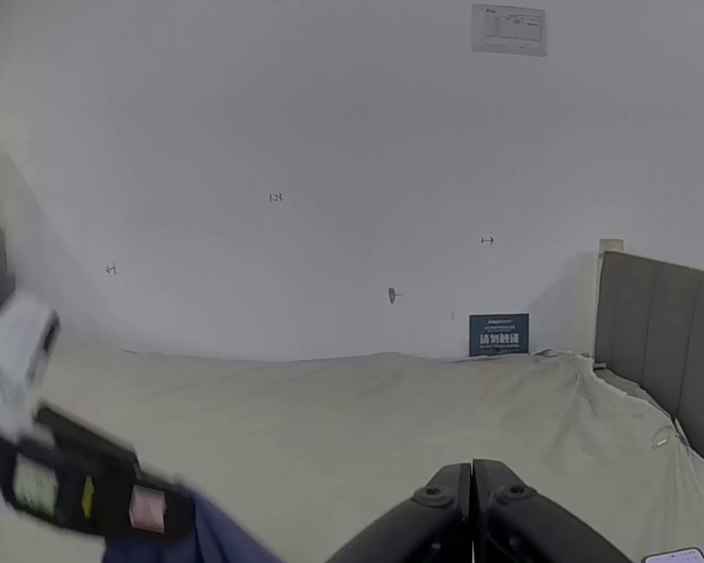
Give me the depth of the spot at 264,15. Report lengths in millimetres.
It's about 1151 millimetres away.
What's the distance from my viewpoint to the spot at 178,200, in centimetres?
The camera is 128.1 centimetres from the spot at 178,200.
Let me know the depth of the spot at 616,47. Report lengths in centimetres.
Looks like 96.5 centimetres.
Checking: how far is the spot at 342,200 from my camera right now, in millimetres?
Looks like 1189 millimetres.
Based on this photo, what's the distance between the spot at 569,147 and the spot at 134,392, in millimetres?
Around 1334 millimetres, point to point.
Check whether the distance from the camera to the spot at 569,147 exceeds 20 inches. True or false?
True
